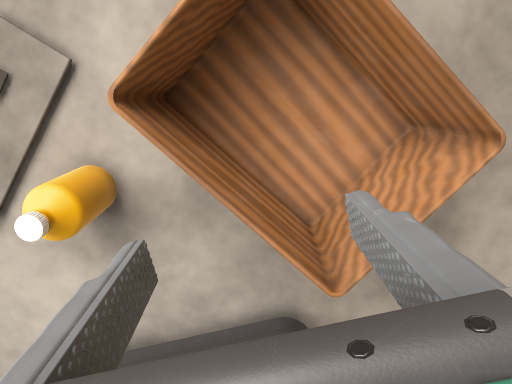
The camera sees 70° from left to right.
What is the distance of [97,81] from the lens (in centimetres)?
65.2

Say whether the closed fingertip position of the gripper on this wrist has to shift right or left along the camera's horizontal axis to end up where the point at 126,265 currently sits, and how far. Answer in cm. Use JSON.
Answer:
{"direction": "left", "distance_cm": 5.1}

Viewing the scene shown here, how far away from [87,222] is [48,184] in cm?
8.2

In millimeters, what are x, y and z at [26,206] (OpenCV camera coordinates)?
(-331, 21, 531)

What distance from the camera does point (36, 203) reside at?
1.712 feet

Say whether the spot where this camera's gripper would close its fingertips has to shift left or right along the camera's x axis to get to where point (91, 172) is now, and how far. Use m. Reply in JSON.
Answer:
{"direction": "left", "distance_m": 0.283}

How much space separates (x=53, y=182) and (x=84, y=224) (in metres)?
0.077

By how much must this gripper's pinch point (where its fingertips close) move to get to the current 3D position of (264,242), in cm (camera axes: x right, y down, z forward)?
(2.1, 7.8, 55.7)

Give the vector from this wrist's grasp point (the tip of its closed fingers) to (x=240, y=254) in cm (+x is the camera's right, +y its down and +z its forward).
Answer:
(-2.8, 10.3, 56.2)

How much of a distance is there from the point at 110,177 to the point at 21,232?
21.3cm

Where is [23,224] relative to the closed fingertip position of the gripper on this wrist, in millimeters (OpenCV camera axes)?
(-304, 20, 303)

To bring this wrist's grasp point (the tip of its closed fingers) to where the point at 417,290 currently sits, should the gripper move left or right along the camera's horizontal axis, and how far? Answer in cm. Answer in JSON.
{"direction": "right", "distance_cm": 5.0}

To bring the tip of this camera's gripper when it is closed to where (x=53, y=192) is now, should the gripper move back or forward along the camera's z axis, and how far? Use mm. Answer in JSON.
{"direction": "forward", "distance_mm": 348}

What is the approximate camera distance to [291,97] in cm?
66.0

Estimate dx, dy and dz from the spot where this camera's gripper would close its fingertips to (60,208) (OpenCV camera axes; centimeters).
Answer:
(-27.7, 0.0, 34.3)

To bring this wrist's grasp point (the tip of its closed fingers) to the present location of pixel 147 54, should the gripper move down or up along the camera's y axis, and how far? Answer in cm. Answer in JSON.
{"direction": "up", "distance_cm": 18.9}

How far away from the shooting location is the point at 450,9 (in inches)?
25.18

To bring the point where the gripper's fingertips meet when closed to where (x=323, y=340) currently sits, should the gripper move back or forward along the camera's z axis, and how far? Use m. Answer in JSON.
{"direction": "back", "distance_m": 0.116}

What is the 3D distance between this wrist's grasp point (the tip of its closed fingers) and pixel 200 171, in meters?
0.324

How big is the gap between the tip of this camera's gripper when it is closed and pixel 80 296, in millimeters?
80
